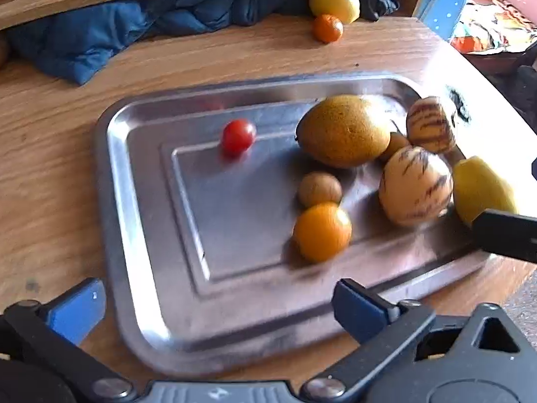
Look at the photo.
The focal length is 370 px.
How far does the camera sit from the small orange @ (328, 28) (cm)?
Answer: 35 cm
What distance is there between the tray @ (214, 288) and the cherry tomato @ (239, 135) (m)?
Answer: 0.11 m
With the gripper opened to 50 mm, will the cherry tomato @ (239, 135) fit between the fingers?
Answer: yes
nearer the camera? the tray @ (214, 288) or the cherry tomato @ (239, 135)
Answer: the tray
